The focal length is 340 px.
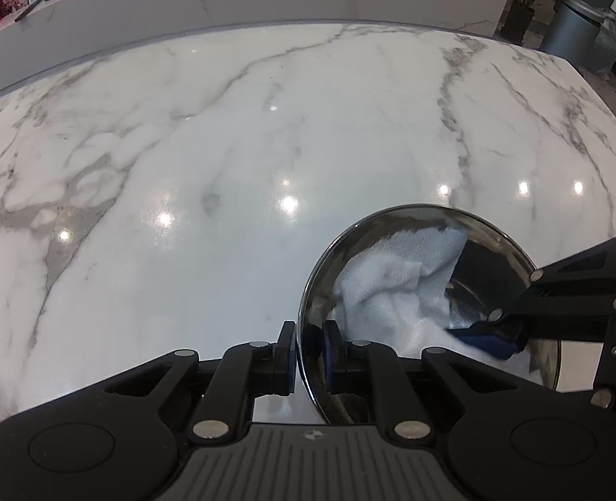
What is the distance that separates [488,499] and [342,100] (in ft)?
1.04

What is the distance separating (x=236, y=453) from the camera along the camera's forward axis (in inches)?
2.05

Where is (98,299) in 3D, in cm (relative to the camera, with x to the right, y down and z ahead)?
(-14.2, 3.4, 20.0)

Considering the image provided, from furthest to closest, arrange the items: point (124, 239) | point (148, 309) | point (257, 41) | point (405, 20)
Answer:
point (405, 20)
point (257, 41)
point (124, 239)
point (148, 309)

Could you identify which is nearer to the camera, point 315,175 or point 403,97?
point 315,175

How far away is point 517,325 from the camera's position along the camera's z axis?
0.12 metres

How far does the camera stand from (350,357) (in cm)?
10.9

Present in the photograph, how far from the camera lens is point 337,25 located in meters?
0.38

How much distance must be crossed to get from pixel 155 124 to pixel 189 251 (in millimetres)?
141

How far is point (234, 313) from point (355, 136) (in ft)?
0.57

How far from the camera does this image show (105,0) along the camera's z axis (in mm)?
842

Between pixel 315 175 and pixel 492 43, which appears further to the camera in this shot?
pixel 492 43

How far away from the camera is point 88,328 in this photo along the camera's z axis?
0.19 metres

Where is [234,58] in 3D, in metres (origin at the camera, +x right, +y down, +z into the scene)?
(-0.082, -0.211, 0.329)

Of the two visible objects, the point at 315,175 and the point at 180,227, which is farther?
the point at 315,175

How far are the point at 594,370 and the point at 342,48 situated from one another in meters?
0.41

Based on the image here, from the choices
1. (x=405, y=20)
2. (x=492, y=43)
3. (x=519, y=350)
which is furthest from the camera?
(x=405, y=20)

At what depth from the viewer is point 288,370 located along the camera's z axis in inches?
4.21

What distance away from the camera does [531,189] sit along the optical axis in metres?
0.27

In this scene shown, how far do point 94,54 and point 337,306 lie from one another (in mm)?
1469

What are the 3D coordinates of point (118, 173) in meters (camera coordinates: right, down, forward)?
(-0.157, -0.063, 0.249)

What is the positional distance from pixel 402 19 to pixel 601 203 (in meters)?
1.26

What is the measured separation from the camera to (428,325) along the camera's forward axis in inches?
6.09
